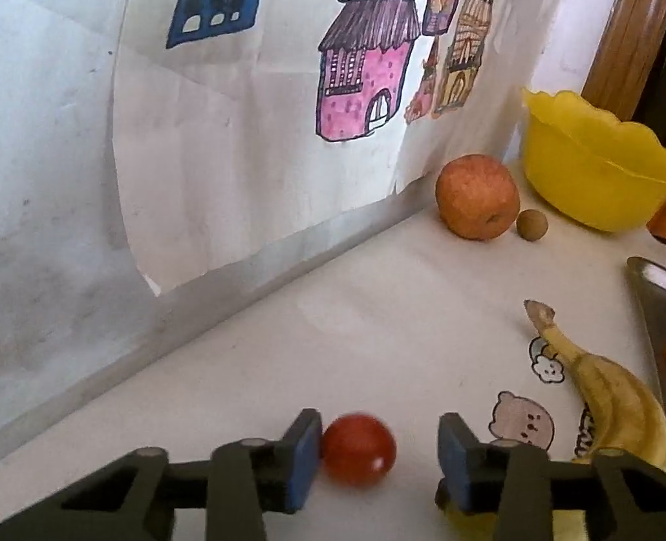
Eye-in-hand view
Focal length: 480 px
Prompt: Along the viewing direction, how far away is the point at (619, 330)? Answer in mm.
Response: 296 mm

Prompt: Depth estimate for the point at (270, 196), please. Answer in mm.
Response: 189 mm

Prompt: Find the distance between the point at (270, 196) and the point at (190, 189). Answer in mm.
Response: 44 mm

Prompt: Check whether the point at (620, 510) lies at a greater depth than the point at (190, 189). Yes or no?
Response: no

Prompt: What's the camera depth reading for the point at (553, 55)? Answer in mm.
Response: 548 mm

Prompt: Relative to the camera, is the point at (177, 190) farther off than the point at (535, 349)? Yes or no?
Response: no

